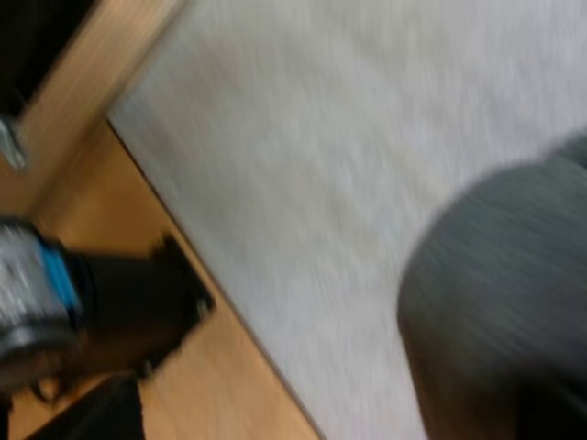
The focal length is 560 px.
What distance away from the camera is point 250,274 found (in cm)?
42.7

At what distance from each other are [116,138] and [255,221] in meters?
0.177

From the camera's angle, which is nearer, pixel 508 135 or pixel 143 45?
pixel 508 135

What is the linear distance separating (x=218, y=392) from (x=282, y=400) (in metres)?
0.061

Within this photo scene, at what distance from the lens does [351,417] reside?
379 mm

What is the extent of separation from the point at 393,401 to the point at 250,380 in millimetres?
111

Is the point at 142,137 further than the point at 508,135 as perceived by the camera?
Yes

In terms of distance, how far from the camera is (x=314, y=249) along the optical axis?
398 millimetres

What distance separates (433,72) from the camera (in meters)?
0.359

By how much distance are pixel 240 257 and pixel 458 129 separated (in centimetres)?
18.7

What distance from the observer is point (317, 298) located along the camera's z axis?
0.396 meters

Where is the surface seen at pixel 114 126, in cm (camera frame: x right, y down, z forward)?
(-17.2, -9.5, 51.9)

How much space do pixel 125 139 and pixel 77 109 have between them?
0.076 metres

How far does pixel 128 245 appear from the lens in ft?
1.630

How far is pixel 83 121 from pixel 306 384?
0.338 meters

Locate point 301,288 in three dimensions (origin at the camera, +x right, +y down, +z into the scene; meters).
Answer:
(0.001, 0.043, 0.403)

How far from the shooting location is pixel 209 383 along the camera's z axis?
0.440m

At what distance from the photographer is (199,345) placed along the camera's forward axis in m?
0.445

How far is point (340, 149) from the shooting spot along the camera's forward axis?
390 mm

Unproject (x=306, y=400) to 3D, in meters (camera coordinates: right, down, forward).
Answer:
(0.005, 0.121, 0.394)
